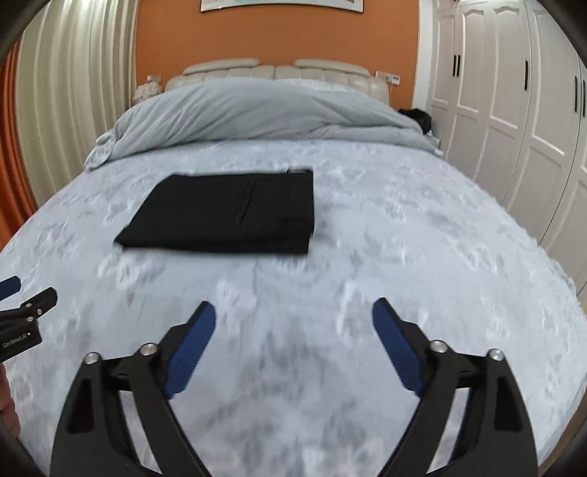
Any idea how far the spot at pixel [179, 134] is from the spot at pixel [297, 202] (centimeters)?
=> Looks like 73.2 cm.
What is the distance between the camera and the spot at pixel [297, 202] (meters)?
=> Roughly 0.346 m from the viewpoint.
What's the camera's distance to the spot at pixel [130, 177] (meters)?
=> It's about 0.574 m away.
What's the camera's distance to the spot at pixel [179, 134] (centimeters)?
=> Depth: 77.3 cm.
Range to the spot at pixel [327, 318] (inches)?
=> Depth: 9.5 in.
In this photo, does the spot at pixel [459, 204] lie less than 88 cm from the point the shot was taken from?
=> yes
